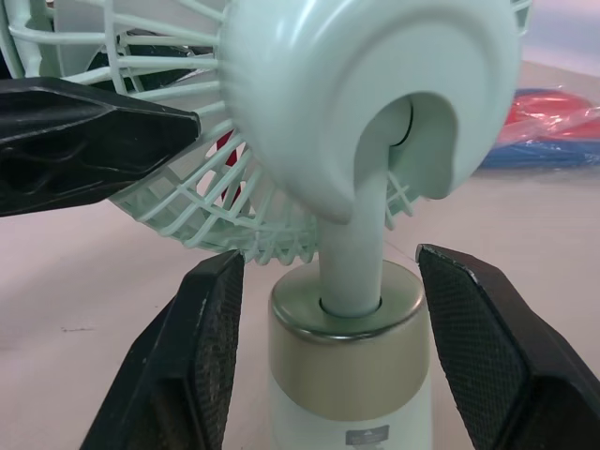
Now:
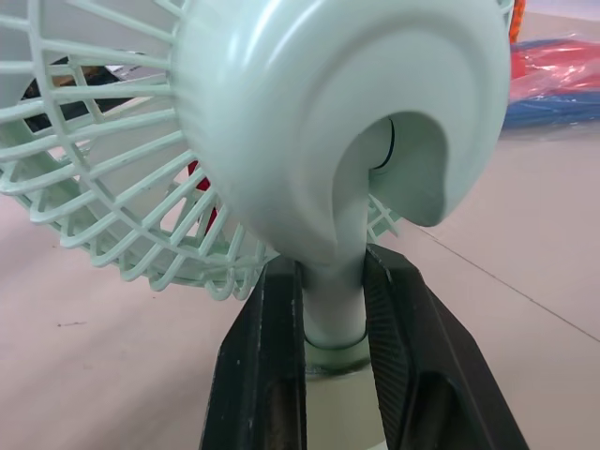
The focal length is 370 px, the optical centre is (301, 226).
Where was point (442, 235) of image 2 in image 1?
hidden
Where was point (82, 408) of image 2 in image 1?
[86, 410]
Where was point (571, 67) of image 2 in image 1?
[557, 117]
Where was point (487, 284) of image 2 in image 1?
hidden
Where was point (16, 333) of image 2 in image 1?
[22, 334]
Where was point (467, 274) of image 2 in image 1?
hidden
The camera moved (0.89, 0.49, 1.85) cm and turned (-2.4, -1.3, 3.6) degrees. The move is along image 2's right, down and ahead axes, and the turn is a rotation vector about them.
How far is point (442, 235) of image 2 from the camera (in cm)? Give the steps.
Same point in image 1: hidden, so can't triangulate
Depth ≈ 25.9 cm
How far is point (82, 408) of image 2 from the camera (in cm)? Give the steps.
Same point in image 1: (86, 410)
Lens distortion: small
Without the rotation = (86, 410) rotated by (2.4, 1.3, -3.6) degrees = (112, 401)
Disparity in x = 112 - 82 = 30 px
Pixels from centre = 112 - 301 = -189 px
Depth = (focal length × move right - pixels from centre × move ahead) / disparity = (370 × 0.89 - (-189) × 1.85) / 30 = (329.3 - (-349.65)) / 30 = 678.95 / 30 = 22.6 cm
